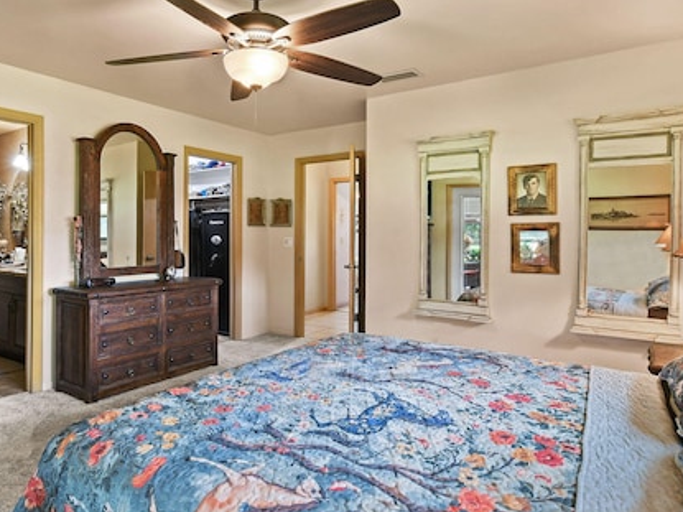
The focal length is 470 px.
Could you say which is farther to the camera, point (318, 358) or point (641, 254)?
point (641, 254)

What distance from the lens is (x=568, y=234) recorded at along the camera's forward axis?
3524 millimetres

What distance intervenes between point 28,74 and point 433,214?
3340 mm

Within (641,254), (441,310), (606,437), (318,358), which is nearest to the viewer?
(606,437)

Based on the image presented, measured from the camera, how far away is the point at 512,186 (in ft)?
12.1

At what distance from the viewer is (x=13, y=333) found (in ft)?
13.3

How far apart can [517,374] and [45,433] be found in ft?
8.72

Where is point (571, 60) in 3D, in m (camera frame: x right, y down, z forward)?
(1.56, -1.36, 3.42)

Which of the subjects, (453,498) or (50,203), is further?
(50,203)

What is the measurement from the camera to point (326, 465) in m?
1.18

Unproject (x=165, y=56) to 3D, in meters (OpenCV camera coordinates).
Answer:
(-0.87, -0.98, 2.16)

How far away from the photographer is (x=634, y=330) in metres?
3.33

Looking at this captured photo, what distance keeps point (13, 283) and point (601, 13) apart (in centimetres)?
488

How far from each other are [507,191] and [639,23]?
1.27 m

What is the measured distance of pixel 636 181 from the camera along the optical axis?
331 centimetres

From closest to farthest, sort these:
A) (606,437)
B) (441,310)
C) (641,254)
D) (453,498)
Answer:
(453,498) → (606,437) → (641,254) → (441,310)

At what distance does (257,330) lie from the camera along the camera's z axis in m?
5.60

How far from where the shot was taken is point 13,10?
2246mm

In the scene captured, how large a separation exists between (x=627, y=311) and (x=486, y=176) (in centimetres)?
129

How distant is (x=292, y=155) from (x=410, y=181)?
1.96m

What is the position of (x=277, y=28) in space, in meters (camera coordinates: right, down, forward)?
(-0.30, -1.05, 2.09)

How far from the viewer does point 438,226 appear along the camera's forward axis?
3982 millimetres

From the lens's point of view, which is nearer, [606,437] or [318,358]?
[606,437]
